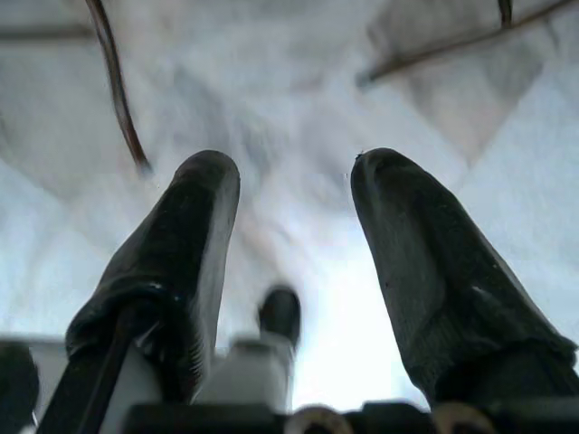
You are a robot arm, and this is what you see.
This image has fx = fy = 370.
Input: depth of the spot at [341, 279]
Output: 64.8 centimeters.
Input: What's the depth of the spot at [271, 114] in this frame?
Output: 69.2 centimeters.
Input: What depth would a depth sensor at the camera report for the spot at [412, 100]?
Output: 69.7 centimeters.
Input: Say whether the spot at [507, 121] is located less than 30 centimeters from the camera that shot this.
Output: No.
